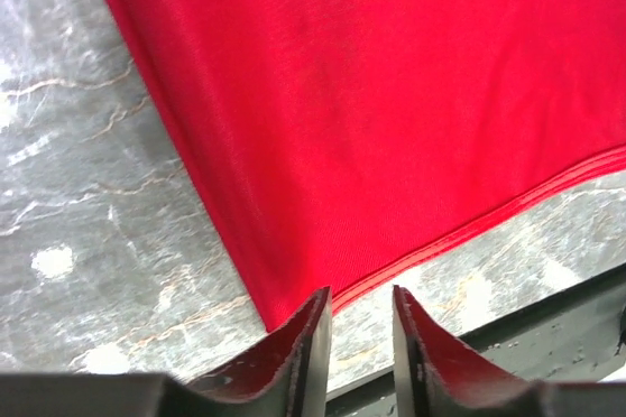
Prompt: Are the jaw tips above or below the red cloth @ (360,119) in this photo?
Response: Below.

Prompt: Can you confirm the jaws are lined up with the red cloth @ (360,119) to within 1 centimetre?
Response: Nope.

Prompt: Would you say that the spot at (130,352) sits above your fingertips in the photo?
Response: Nope.

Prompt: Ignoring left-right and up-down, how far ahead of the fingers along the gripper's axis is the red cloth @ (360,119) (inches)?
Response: 2.3

